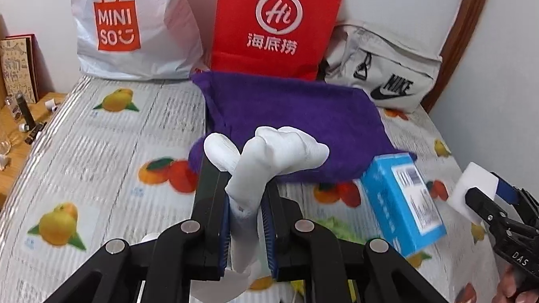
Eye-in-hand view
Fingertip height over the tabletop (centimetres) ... 16.9
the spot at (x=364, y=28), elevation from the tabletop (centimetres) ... 16.6
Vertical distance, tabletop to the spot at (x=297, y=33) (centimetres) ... 12.3
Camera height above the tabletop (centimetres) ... 28.1
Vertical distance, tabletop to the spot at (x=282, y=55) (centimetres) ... 6.9
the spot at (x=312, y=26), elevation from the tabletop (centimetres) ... 14.5
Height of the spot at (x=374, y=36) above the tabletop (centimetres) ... 15.9
